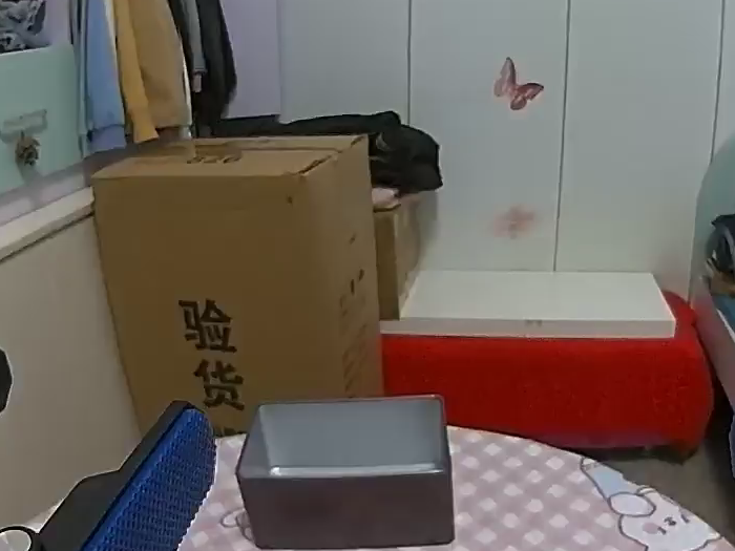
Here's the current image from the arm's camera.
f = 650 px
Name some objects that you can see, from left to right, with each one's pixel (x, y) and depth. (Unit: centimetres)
large cardboard box: [240, 275], 103.3 cm
gray rectangular box: [359, 473], 39.3 cm
large cardboard box: [398, 228], 146.9 cm
folded black clothing: [403, 157], 145.7 cm
red storage bench: [580, 394], 146.2 cm

